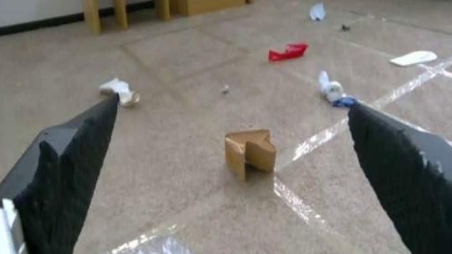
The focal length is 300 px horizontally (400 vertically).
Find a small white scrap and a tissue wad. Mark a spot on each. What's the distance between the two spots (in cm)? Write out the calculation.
Small white scrap: pixel (130, 98), depth ≈ 117.2 cm
Tissue wad: pixel (250, 147), depth ≈ 80.7 cm
Offset across the image ≈ 44.0 cm
Depth offset = 117.2 - 80.7 = 36.5 cm
Straight-line distance = √(offset across the image² + depth offset²) = √(44.0² + 36.5²) = 57.2 cm
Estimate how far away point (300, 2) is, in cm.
255.5
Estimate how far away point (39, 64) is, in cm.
157.6
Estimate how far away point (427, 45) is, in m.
1.63
